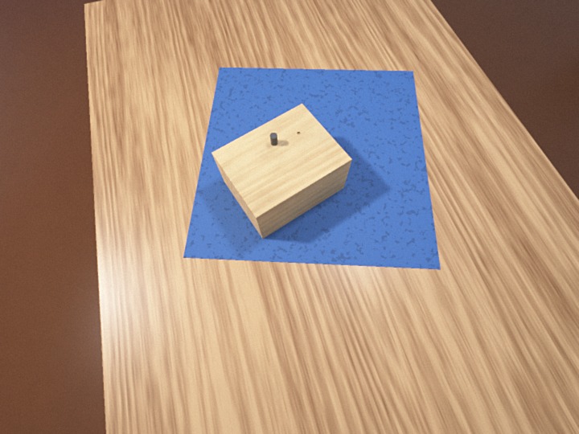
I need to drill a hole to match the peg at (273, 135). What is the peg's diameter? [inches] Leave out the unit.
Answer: 0.4
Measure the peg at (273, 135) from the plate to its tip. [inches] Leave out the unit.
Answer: 0.6
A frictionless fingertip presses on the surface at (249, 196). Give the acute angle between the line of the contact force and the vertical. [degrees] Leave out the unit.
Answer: 0
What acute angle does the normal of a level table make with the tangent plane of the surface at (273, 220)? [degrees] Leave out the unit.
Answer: 0
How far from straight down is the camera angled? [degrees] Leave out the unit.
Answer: 23
